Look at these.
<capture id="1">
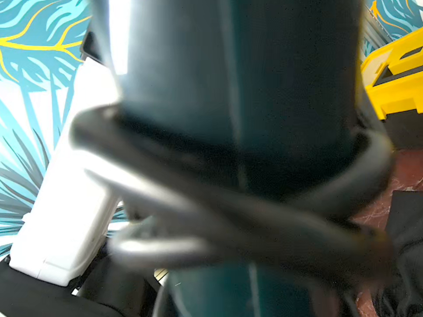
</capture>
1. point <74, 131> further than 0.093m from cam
No
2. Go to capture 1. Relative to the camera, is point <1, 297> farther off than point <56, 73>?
No
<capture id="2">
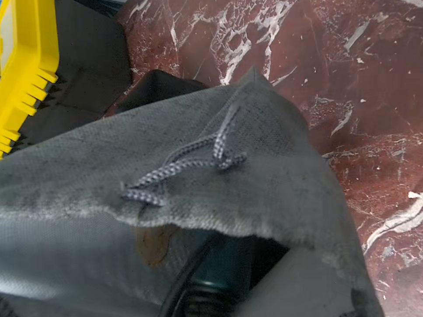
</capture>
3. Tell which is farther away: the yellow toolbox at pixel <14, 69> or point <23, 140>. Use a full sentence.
Given the yellow toolbox at pixel <14, 69> and point <23, 140>, the farther one from the lens is point <23, 140>.
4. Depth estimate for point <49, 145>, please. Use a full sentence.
Point <49, 145> appears at a camera distance of 0.13m.
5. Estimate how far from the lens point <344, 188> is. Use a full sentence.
Point <344, 188> lies at roughly 0.29m from the camera.
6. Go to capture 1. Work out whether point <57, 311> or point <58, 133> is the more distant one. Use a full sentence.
Looking at point <57, 311> and point <58, 133>, the one further back is point <58, 133>.
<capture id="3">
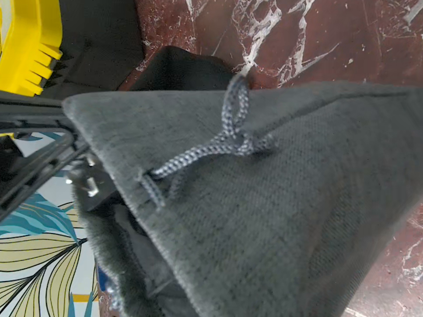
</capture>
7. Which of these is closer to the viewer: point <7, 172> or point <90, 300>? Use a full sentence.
Of point <7, 172> and point <90, 300>, the shallower in depth is point <7, 172>.
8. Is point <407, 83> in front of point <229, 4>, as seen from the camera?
Yes
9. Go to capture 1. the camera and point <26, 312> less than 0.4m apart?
Yes
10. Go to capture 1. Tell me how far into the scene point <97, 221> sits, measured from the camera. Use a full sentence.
The camera sees point <97, 221> at a depth of 0.26m.
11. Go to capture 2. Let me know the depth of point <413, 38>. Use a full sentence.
The depth of point <413, 38> is 0.25m.
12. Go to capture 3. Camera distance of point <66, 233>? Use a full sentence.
The depth of point <66, 233> is 0.80m.
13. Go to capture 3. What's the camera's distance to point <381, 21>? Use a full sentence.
The z-distance from the camera to point <381, 21> is 0.24m.
